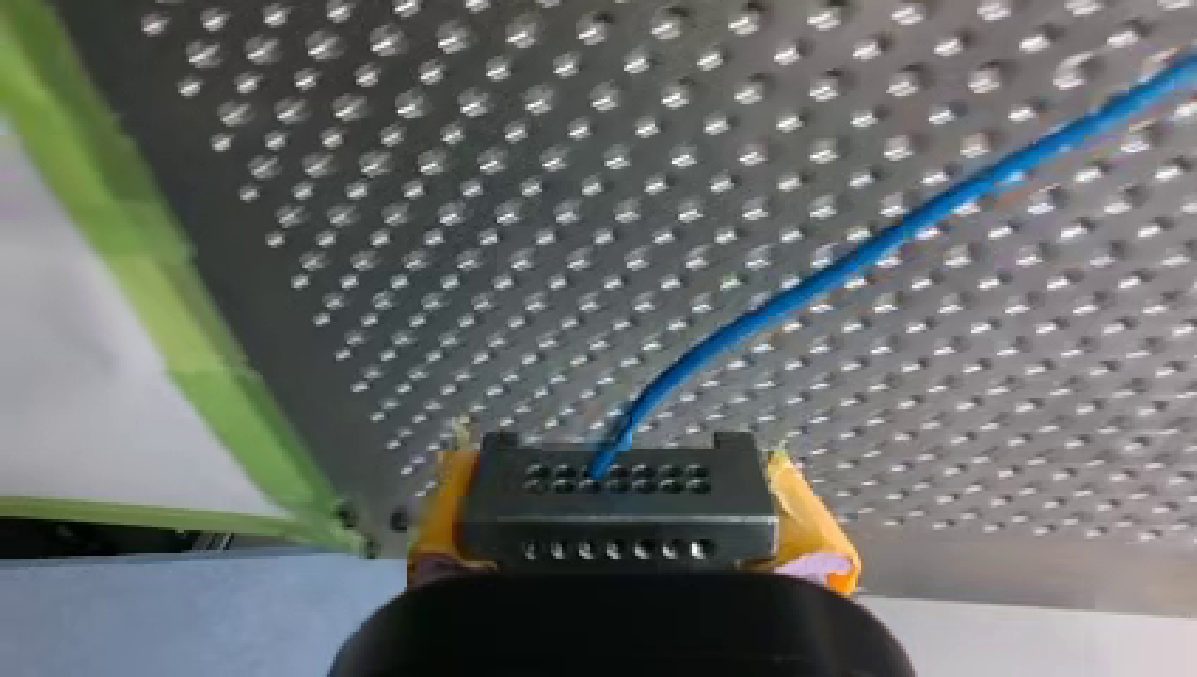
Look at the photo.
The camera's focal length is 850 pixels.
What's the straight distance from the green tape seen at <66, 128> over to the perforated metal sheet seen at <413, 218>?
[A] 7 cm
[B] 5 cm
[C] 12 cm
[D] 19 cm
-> C
